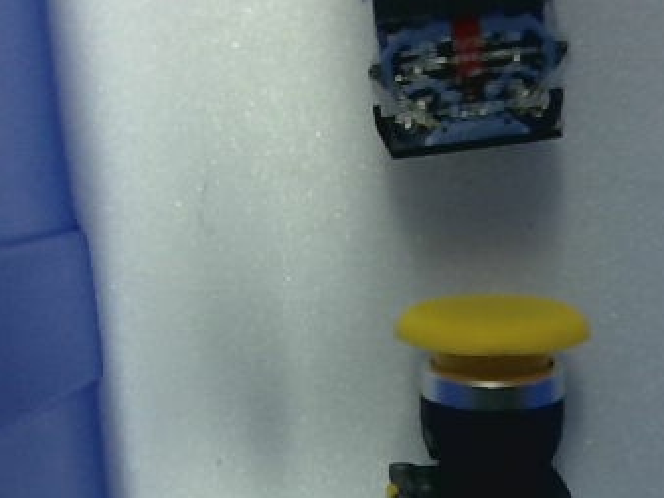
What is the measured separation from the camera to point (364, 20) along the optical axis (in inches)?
7.87

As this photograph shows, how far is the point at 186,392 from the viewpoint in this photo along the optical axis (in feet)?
0.691

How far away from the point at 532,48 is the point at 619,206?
52 mm

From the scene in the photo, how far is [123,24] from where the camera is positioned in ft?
0.671

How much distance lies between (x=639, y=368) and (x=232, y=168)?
10.2 centimetres

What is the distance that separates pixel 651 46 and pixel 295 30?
0.252ft

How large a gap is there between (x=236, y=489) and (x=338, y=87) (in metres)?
0.094

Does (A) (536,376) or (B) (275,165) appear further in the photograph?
(B) (275,165)

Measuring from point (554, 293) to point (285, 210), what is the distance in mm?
63

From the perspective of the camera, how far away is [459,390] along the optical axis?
17.3 centimetres

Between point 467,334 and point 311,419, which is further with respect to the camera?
point 311,419

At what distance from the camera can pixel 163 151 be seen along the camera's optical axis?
0.206 metres

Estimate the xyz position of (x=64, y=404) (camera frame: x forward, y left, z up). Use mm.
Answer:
(199, 57, -33)

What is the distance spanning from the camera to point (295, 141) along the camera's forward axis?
0.203 metres

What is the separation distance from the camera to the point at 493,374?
174mm

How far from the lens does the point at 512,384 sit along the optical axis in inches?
6.76

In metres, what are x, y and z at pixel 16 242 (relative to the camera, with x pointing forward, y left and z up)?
(0.189, 0.062, 0.001)

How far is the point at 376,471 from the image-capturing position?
8.21 inches

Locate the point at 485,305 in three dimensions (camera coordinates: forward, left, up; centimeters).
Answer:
(19.5, -3.3, -1.2)

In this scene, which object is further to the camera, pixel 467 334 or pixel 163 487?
pixel 163 487
